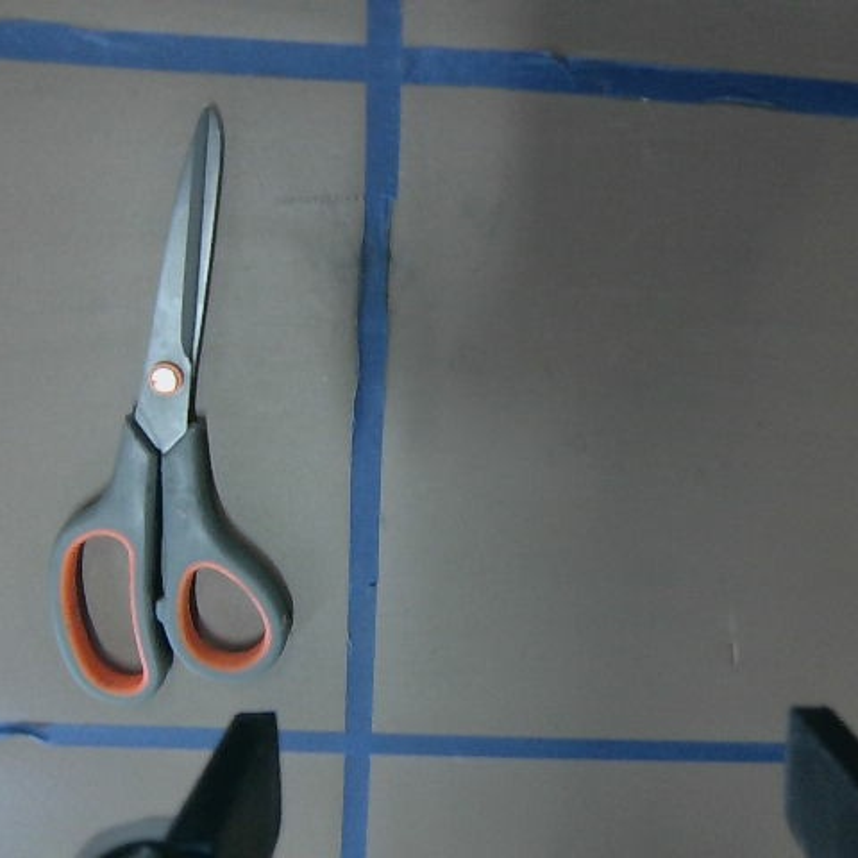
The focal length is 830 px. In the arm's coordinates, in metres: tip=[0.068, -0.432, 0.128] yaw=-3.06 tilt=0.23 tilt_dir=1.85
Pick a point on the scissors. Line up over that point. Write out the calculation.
Scissors: pixel (158, 508)
Going straight down, the gripper lands at: (481, 477)
Offset right in the picture ≈ -0.109 m
Offset up in the picture ≈ -0.007 m
Picture right, in the arm's axes = (cos(yaw), sin(yaw)) = (cos(-3.06), sin(-3.06)) = (-0.997, -0.082)
Picture up, in the arm's axes = (-sin(yaw), cos(yaw)) = (0.082, -0.997)
Move = offset right * picture right + offset up * picture up = -0.109 * (-0.997, -0.082) + (-0.007) * (0.082, -0.997) = (0.108, 0.016) m
Goal = tip + move = (0.068, -0.432) + (0.108, 0.016) = (0.176, -0.416) m
Length of the move = sqrt(0.108^2 + 0.016^2) = 0.109 m
Lined up before the move (within 0.02 m)? 0.109 >= 0.02, so no
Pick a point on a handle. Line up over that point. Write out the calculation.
Handle: pixel (122, 517)
Going straight down, the gripper lands at: (481, 477)
Offset right in the picture ≈ -0.120 m
Offset up in the picture ≈ -0.009 m
Picture right, in the arm's axes = (cos(yaw), sin(yaw)) = (cos(-3.06), sin(-3.06)) = (-0.997, -0.082)
Picture up, in the arm's axes = (-sin(yaw), cos(yaw)) = (0.082, -0.997)
Move = offset right * picture right + offset up * picture up = -0.120 * (-0.997, -0.082) + (-0.009) * (0.082, -0.997) = (0.119, 0.019) m
Goal = tip + move = (0.068, -0.432) + (0.119, 0.019) = (0.187, -0.413) m
Length of the move = sqrt(0.119^2 + 0.019^2) = 0.121 m
Lined up before the move (within 0.02 m)? 0.121 >= 0.02, so no
